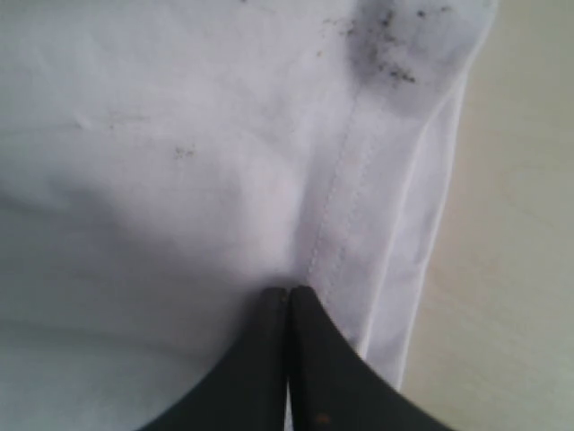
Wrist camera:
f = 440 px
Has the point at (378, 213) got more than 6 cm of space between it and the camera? yes
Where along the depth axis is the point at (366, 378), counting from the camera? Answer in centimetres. approx. 7.5 cm
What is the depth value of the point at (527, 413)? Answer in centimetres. approx. 13.4 cm
